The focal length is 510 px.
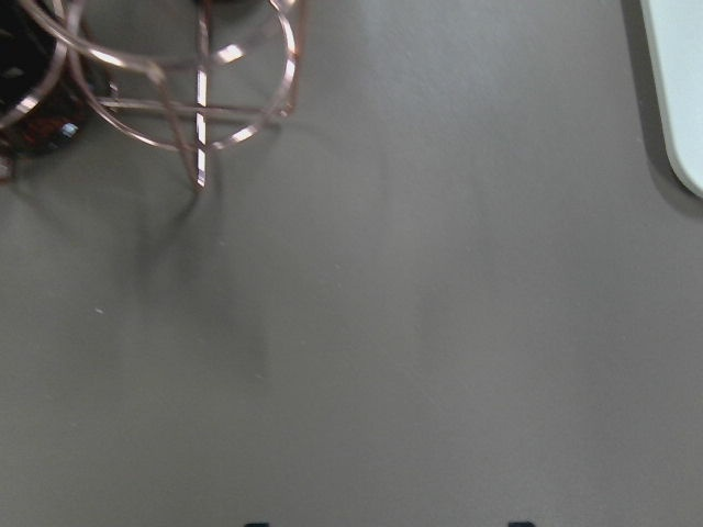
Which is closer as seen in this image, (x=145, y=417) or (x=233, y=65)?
(x=145, y=417)

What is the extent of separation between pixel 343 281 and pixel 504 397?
4.21 inches

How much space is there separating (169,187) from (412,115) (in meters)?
0.138

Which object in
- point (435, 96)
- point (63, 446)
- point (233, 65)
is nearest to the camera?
point (63, 446)

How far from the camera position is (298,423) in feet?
0.829

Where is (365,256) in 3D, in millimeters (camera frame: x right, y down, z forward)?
(7, -5, 272)

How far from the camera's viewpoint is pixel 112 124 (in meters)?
0.258

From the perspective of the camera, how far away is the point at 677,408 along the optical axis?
0.292 meters

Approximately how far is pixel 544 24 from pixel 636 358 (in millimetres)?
209

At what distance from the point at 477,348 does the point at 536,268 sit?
5.8 cm

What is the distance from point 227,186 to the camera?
0.265 metres

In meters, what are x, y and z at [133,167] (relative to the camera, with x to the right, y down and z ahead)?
(-0.110, -0.050, 0.257)

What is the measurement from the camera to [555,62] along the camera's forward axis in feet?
1.030

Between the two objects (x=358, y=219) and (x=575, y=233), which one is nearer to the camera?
(x=358, y=219)

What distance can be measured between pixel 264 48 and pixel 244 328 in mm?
153

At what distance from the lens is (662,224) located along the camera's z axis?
309mm

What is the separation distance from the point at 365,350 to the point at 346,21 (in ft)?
0.612

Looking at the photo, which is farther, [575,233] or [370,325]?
[575,233]

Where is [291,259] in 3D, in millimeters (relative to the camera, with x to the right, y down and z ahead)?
(-31, -4, 265)

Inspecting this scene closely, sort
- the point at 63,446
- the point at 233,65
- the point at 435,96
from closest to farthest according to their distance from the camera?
the point at 63,446
the point at 233,65
the point at 435,96

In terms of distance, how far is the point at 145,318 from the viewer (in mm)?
247

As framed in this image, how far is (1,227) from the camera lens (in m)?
0.242

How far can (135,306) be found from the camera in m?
0.247
